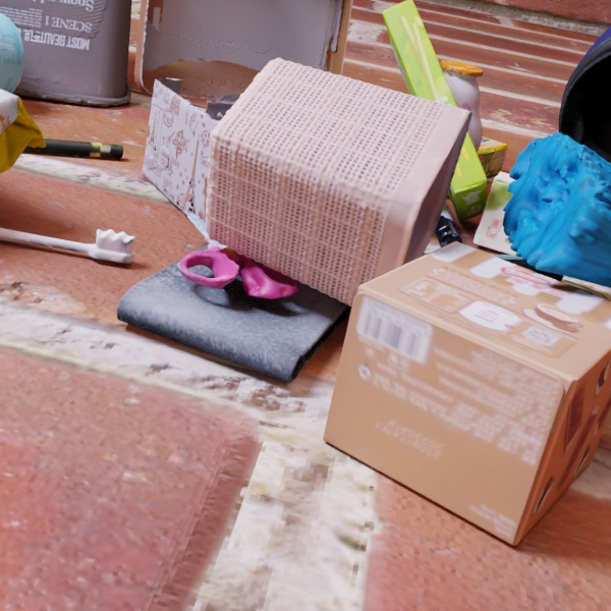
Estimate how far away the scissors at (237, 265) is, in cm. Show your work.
Opposite edges: (193, 251), (287, 297)
Real size parallel to the image plane ≈ 6.0 cm
Size in the image = √((287 − 193)² + (297 − 251)²) = 105 px
Focal length ≈ 930 px
Depth = focal length × real size ÷ size in the image = 930 × 6.0 ÷ 105 = 53.1 cm
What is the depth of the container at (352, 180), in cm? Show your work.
Opposite edges: (210, 134), (444, 203)
Real size parallel to the image plane ≈ 12.6 cm
Size in the image = √((444 − 210)² + (203 − 134)²) = 244 px
Depth = focal length × real size ÷ size in the image = 930 × 12.6 ÷ 244 = 48.0 cm
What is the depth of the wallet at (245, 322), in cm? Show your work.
Opposite edges: (137, 282), (317, 349)
Real size parallel to the image plane ≈ 10.3 cm
Size in the image = √((317 − 137)² + (349 − 282)²) = 192 px
Depth = focal length × real size ÷ size in the image = 930 × 10.3 ÷ 192 = 49.9 cm
